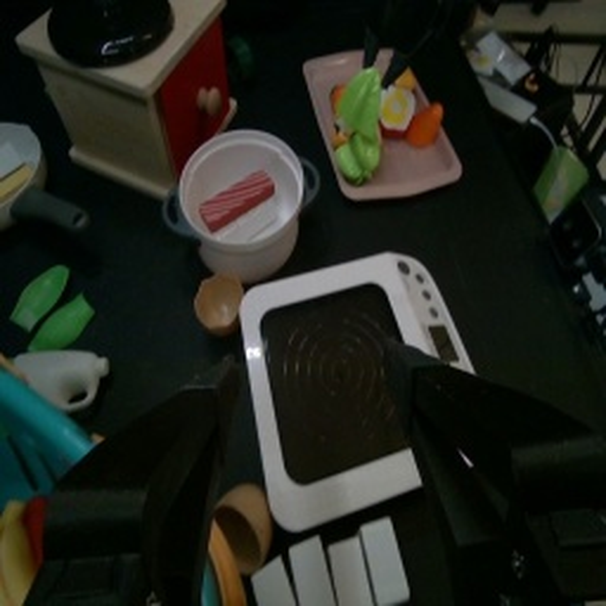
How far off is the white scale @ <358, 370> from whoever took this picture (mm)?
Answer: About 263mm.
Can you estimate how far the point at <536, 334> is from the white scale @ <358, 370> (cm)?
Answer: About 16.7cm.
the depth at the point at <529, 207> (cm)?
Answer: About 37.6cm.
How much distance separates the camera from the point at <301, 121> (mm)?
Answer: About 424mm.
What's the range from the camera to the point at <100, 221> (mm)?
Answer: About 355mm.
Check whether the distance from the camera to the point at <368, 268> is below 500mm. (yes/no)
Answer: Yes.
